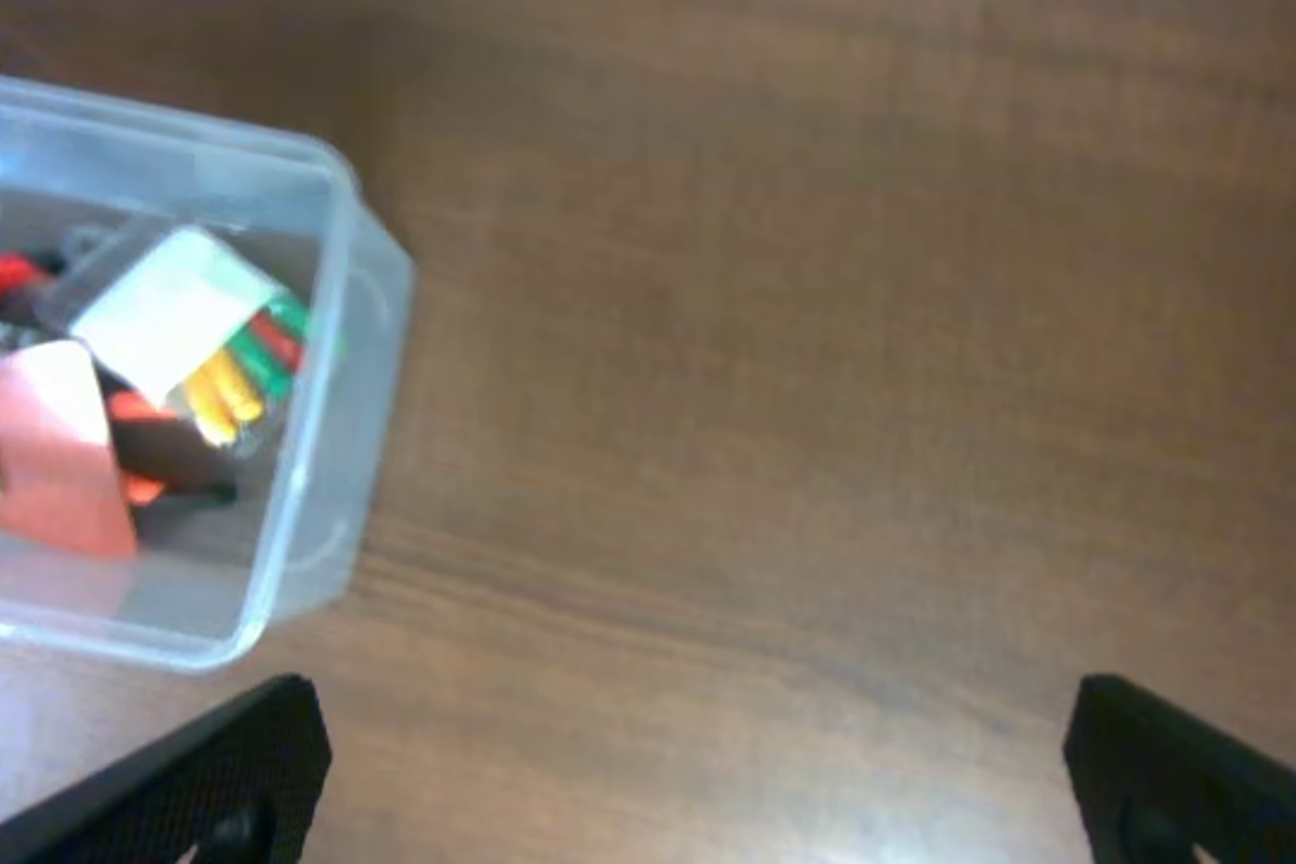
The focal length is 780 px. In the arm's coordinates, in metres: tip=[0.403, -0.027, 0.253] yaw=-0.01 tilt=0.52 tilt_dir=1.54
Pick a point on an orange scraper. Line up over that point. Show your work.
Orange scraper: pixel (34, 394)
Where the gripper would land: (680, 558)
Offset right in the picture: about -0.274 m
Offset up in the picture: about 0.069 m
Picture right, in the arm's axes = (cos(yaw), sin(yaw)) = (cos(-0.01), sin(-0.01)) = (1.000, -0.010)
Picture up, in the arm's axes = (-sin(yaw), cos(yaw)) = (0.010, 1.000)
Move = offset right * picture right + offset up * picture up = -0.274 * (1.000, -0.010) + 0.069 * (0.010, 1.000) = (-0.273, 0.072) m
New position = tip + move = (0.403, -0.027) + (-0.273, 0.072) = (0.130, 0.045) m
Length of the move = sqrt((-0.273)^2 + 0.072^2) = 0.282 m
Already lined up (within 0.02 m)? 0.282 >= 0.02, so no
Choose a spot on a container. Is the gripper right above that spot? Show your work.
Container: pixel (56, 164)
Where the gripper would land: (680, 558)
Offset right in the picture: about -0.269 m
Offset up in the picture: about 0.167 m
Picture right, in the arm's axes = (cos(yaw), sin(yaw)) = (cos(-0.01), sin(-0.01)) = (1.000, -0.010)
Picture up, in the arm's axes = (-sin(yaw), cos(yaw)) = (0.010, 1.000)
Move = offset right * picture right + offset up * picture up = -0.269 * (1.000, -0.010) + 0.167 * (0.010, 1.000) = (-0.267, 0.170) m
New position = tip + move = (0.403, -0.027) + (-0.267, 0.170) = (0.136, 0.143) m
Length of the move = sqrt((-0.267)^2 + 0.170^2) = 0.317 m
Lined up (within 0.02 m)? 0.317 >= 0.02, so no
